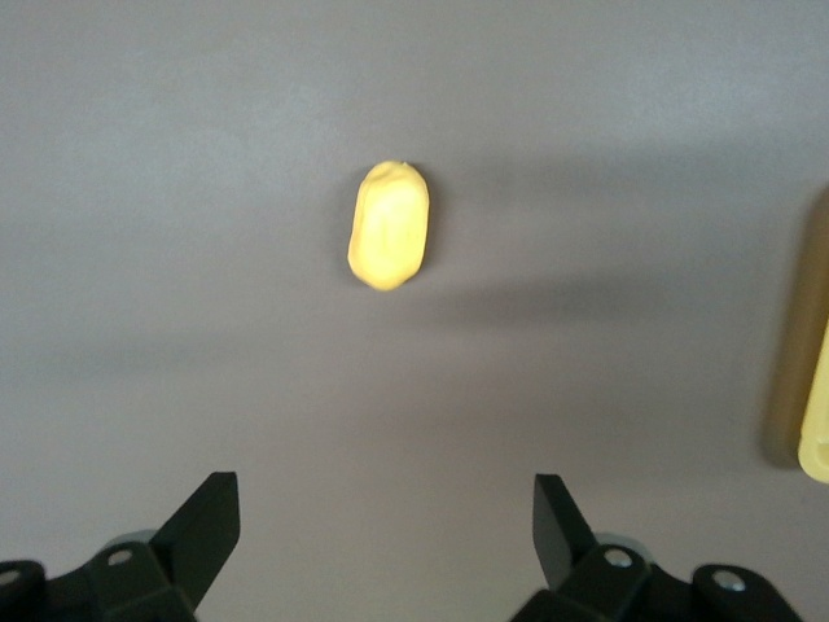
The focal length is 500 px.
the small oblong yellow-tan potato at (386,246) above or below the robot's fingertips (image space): above
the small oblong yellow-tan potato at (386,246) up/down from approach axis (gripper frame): up 4 inches
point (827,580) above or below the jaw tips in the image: below
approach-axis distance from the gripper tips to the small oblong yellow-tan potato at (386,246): 8 inches
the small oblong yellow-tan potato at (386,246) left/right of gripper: left
